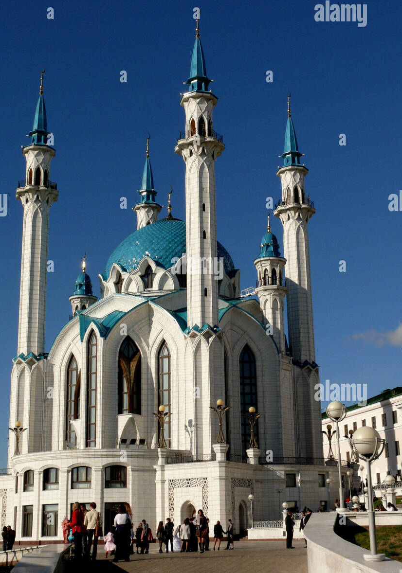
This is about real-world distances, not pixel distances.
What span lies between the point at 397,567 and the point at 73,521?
37.5 feet

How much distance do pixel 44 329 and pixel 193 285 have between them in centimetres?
1065

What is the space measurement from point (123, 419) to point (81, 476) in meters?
5.18

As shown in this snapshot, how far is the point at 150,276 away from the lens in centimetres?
4821

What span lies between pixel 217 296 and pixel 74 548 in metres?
23.1

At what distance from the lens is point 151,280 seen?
48.1 metres

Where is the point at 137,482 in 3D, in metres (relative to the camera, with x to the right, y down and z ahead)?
(-3.12, 9.58, 36.04)

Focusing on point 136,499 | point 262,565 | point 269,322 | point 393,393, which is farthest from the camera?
point 393,393

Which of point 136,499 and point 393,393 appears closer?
point 136,499

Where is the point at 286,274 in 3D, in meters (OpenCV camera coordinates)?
(5.68, -0.79, 48.94)

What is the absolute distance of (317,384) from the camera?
4658 centimetres

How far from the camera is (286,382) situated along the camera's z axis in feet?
145

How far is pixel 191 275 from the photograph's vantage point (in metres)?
40.1

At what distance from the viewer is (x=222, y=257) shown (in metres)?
51.0

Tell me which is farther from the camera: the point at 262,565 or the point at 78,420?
the point at 78,420

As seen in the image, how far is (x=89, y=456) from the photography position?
35910mm

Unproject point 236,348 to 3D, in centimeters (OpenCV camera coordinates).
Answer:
(207, 364, 4337)

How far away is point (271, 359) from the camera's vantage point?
44.0m

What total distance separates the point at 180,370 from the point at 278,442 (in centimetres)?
747

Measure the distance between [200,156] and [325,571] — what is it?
33.6m

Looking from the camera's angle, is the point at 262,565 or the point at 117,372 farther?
the point at 117,372

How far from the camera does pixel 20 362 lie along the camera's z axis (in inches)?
1721

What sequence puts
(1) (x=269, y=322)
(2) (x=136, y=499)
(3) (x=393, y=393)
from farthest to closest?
(3) (x=393, y=393), (1) (x=269, y=322), (2) (x=136, y=499)
